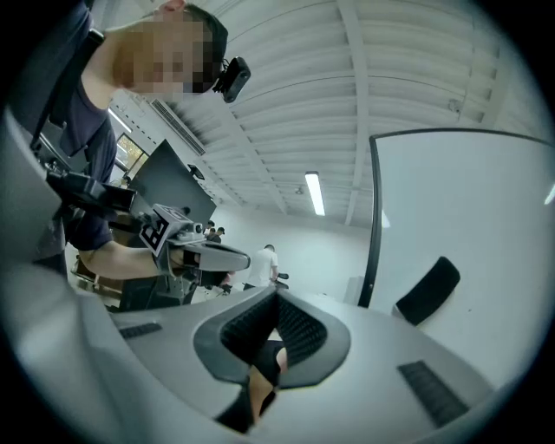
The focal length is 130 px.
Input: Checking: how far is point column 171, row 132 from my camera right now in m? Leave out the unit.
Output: 1.82
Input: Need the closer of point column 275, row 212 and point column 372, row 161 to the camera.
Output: point column 372, row 161
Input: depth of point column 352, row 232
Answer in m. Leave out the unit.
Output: 3.05
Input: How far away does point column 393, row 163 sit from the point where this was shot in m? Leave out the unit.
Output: 0.25
